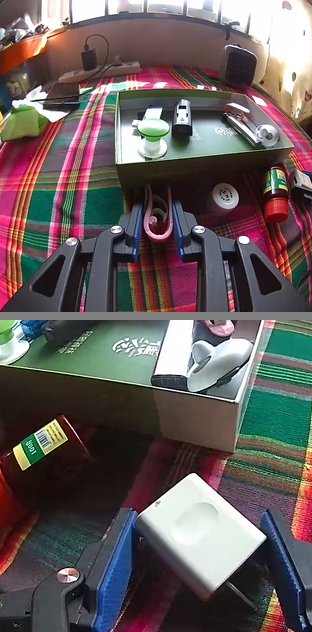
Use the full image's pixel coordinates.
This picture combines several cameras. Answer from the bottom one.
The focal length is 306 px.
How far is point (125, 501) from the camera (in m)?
0.138
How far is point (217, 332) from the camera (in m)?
0.203
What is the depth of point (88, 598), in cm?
7.2
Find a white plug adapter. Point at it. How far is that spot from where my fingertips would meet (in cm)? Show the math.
Where the fingertips would meet: at (199, 523), depth ≈ 12.9 cm
White plug adapter: at (198, 538), depth ≈ 10.5 cm
Ahead = object depth - fingertip depth = 10.5 - 12.9 = -2.4 cm
Right of the fingertips ≈ 0.0 cm
Down from the fingertips ≈ -0.1 cm
Straight-line distance = √(ahead² + right² + down²) = √((-2.4)² + 0.0² + (-0.1)²) = 2.4 cm
